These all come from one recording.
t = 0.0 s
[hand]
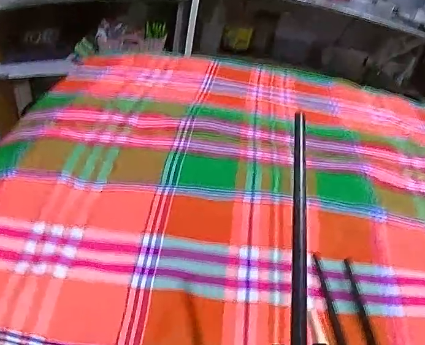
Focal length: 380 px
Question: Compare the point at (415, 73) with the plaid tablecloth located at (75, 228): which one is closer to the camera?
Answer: the plaid tablecloth located at (75, 228)

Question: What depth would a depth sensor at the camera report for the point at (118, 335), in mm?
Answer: 187 mm

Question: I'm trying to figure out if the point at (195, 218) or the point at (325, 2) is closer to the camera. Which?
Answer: the point at (195, 218)

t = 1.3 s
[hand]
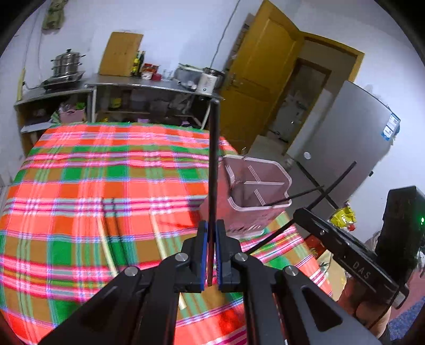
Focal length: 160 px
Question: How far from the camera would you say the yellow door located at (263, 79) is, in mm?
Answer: 1463 mm

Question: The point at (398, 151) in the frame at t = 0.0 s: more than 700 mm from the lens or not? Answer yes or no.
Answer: no

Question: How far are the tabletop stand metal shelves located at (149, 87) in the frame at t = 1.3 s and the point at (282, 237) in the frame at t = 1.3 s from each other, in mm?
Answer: 1216 mm

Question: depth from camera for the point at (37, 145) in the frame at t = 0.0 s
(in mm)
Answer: 318 mm

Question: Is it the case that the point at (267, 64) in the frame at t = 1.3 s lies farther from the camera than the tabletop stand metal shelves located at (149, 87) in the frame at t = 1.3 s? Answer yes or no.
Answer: yes

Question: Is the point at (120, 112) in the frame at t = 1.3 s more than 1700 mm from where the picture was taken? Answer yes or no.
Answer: no

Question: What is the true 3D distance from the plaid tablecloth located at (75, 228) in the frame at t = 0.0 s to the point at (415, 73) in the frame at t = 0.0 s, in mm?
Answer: 1656 mm

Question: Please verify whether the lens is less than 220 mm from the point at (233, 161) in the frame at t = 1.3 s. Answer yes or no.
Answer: no

